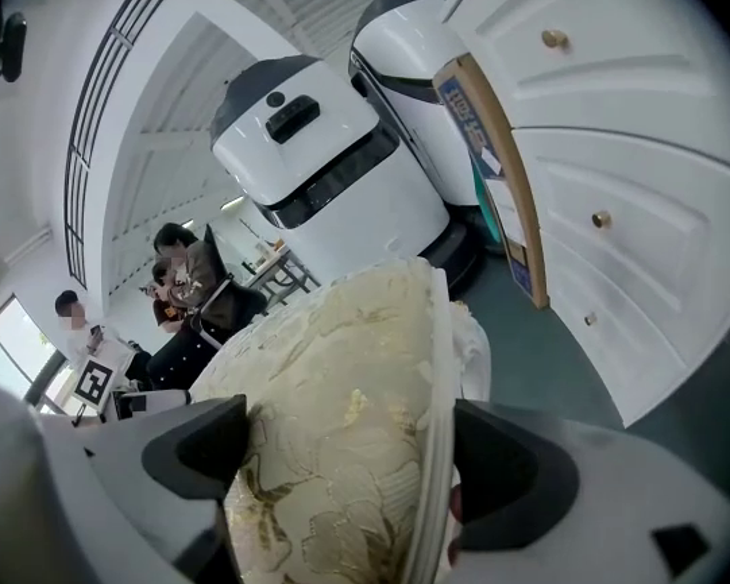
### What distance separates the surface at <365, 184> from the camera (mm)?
595 millimetres.

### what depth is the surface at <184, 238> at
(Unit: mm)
982 millimetres.

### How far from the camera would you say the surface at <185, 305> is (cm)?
88.9 centimetres.

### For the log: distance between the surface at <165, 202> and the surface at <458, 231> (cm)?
495.1 centimetres.

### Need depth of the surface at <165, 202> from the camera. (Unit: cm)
277.1 centimetres.

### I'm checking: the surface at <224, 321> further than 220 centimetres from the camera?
No.

